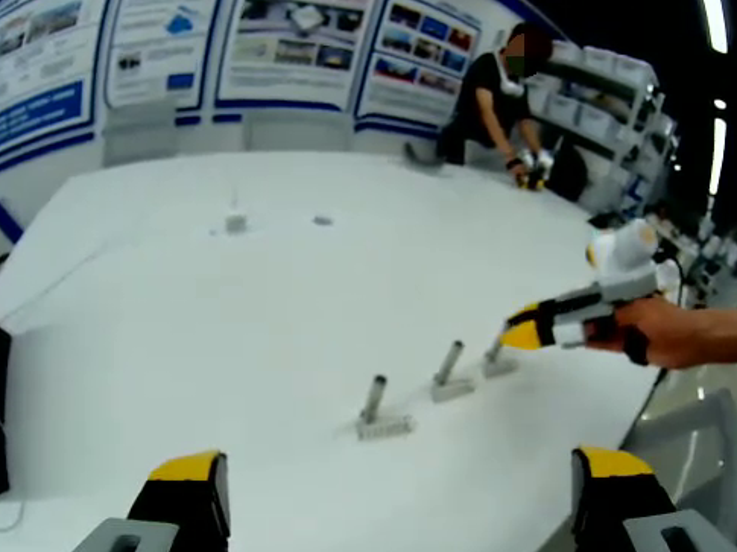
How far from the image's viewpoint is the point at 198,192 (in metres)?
0.647

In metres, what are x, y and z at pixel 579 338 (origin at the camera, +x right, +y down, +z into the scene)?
(0.205, 0.057, 0.262)

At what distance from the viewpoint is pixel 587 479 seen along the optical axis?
6.6cm

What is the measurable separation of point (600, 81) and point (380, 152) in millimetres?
1944

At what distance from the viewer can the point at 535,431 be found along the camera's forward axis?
0.292 m

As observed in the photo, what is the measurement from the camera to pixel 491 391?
0.334m

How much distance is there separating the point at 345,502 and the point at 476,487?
119 mm

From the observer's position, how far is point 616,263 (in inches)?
9.31

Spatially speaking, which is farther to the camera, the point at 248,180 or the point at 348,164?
the point at 348,164

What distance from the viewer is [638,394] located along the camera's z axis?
1.174 ft

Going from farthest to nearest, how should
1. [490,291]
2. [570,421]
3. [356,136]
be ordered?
[356,136] → [490,291] → [570,421]

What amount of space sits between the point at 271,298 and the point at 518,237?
2.188 feet

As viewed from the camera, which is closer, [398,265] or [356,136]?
[398,265]

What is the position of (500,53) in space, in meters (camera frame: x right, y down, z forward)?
(0.625, -1.140, 1.244)

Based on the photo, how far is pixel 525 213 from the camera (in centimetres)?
102.7

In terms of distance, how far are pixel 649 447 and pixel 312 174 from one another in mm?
947

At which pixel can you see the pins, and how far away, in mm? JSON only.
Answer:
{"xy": [373, 397], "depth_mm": 259}

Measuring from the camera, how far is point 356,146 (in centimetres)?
240.9
